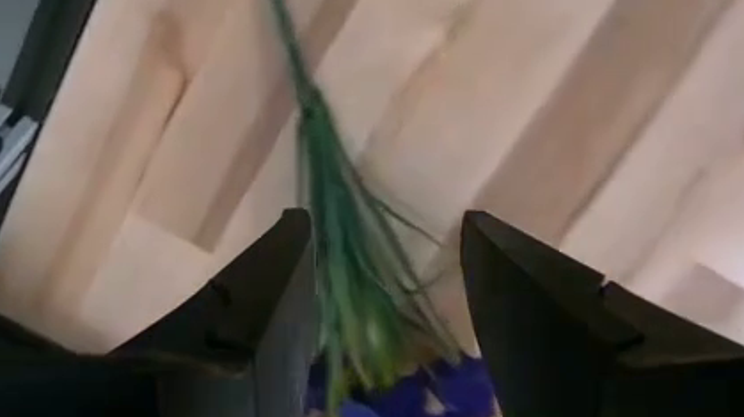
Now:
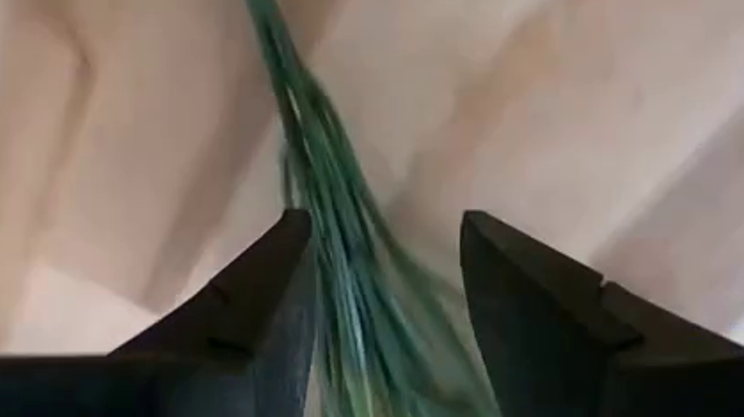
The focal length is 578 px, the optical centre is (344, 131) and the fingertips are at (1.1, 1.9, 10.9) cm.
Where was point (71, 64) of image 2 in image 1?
[177, 78]
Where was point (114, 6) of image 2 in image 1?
[207, 42]
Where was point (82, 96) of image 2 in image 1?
[180, 96]
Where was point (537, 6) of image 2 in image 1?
[430, 50]
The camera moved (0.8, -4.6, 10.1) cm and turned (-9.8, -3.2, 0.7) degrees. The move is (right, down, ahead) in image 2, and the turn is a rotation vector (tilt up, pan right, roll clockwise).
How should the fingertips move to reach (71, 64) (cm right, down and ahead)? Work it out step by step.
Same point in image 1: (177, 78)
Lens distortion: small
Without the rotation = (177, 78) rotated by (9.8, 3.2, -0.7) degrees = (206, -21)
Parallax in x = 206 - 71 = 135 px
Pixels from centre = 206 - 344 = -138 px
Depth = (focal length * move right - pixels from centre * move ahead) / parallax = (578 * 0.8 - (-138) * 10.1) / 135 = (462.4 - (-1393.8)) / 135 = 1856.2 / 135 = 13.7 cm
Right of the camera = (x - centre x) * depth / focal length = (71 - 344) * 13.7 / 578 = -6.5 cm
Down from the camera = (y - centre y) * depth / focal length = (64 - 131) * 13.7 / 578 = -1.6 cm
Offset = (right, down, depth) - fingertips = (-6.5, -1.6, 13.7) - (1.1, 1.9, 10.9) = (-7.6, -3.5, 2.8) cm
Is that point where the fingertips would close? no
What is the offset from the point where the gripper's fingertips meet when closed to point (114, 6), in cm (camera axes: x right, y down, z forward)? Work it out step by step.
Same point in image 1: (207, 42)
Lens distortion: small
Without the rotation = (207, 42) rotated by (9.8, 3.2, -0.7) degrees = (234, -60)
Parallax in x = 234 - 114 = 120 px
Pixels from centre = 234 - 344 = -110 px
Depth = (focal length * move right - pixels from centre * move ahead) / parallax = (578 * 0.8 - (-110) * 10.1) / 120 = (462.4 - (-1111)) / 120 = 1573.4 / 120 = 13.1 cm
Right of the camera = (x - centre x) * depth / focal length = (114 - 344) * 13.1 / 578 = -5.2 cm
Down from the camera = (y - centre y) * depth / focal length = (6 - 131) * 13.1 / 578 = -2.8 cm
Offset = (right, down, depth) - fingertips = (-5.2, -2.8, 13.1) - (1.1, 1.9, 10.9) = (-6.3, -4.7, 2.2) cm
Is that point where the fingertips would close? no
